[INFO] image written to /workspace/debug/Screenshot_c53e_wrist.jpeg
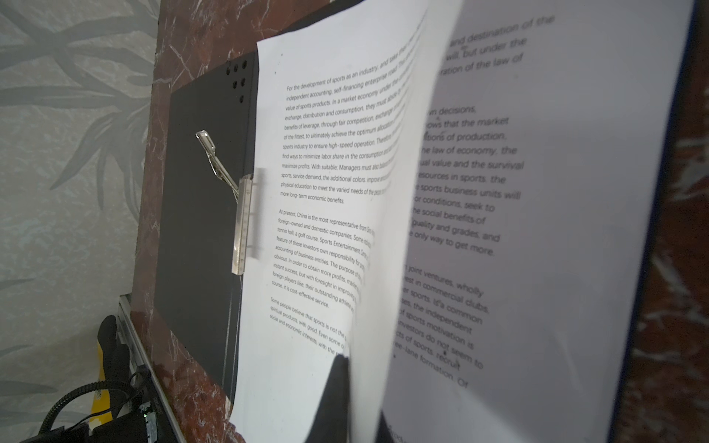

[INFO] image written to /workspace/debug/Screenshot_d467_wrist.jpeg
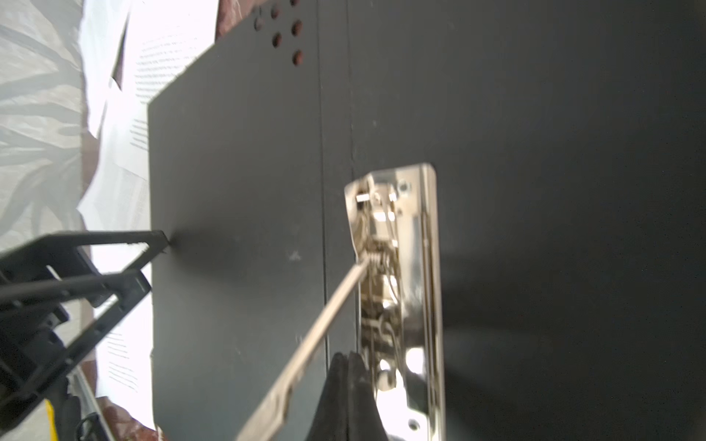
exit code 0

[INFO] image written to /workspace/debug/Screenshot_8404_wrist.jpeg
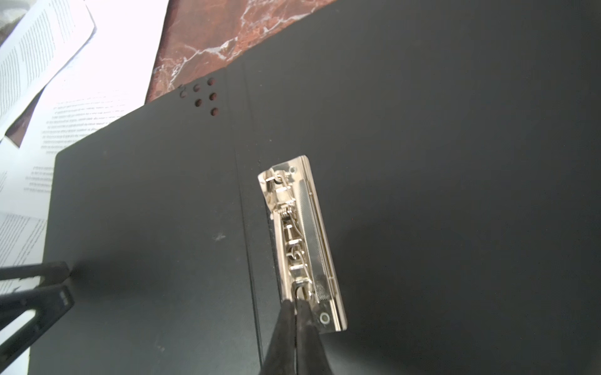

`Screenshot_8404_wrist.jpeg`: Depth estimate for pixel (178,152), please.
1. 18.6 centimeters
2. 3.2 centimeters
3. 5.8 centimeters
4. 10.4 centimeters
1.
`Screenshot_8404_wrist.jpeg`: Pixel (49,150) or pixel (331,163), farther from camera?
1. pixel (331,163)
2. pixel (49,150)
2.
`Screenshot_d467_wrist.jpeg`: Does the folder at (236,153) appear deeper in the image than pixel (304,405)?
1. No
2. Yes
2.
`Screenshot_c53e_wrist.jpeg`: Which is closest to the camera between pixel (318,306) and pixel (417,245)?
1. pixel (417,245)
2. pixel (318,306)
1.
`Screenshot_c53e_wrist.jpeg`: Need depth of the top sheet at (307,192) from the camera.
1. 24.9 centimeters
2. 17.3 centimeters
2.
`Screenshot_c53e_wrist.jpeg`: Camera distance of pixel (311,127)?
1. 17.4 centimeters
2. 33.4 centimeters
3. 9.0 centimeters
1.
